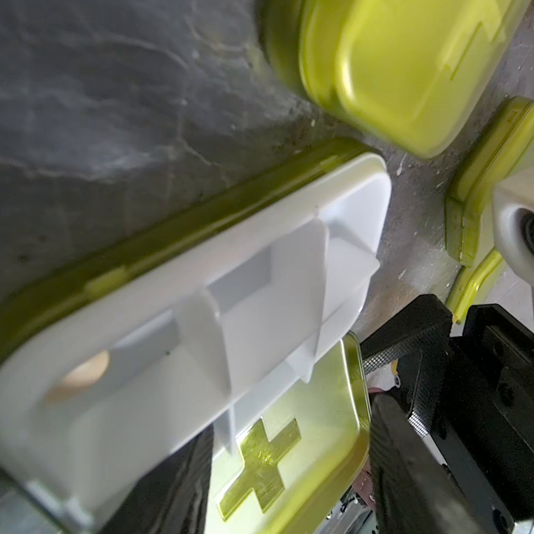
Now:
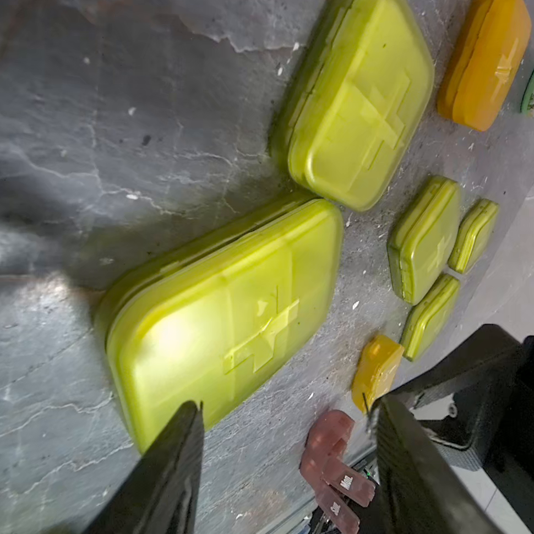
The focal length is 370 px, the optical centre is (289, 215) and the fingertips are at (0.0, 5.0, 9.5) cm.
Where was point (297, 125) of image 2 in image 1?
out of view
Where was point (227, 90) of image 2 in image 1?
out of view
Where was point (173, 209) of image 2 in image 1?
[61, 166]
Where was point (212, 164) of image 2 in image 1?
[140, 64]
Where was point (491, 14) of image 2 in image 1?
out of view
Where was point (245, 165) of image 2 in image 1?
[219, 69]
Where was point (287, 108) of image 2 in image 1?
out of view
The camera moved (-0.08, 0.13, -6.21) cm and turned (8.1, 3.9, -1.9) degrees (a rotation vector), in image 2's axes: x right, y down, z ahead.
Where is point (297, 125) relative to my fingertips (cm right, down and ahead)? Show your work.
Match in image 1: out of view, so can't triangulate
Depth ≈ 12.2 cm
Right of the camera ≈ 0.3 cm
Down from the camera ≈ -2.8 cm
From the fingertips = (right, down, depth) − fingertips = (0.3, -2.8, 12.2) − (0.0, 5.0, 9.5) = (0.3, -7.8, 2.7) cm
Between the fingers? no
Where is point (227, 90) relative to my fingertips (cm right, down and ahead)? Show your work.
Match in image 1: out of view, so can't triangulate
Depth ≈ 11.0 cm
Right of the camera ≈ -1.8 cm
Down from the camera ≈ -3.5 cm
From the fingertips = (right, down, depth) − fingertips = (-1.8, -3.5, 11.0) − (0.0, 5.0, 9.5) = (-1.8, -8.5, 1.5) cm
Between the fingers? no
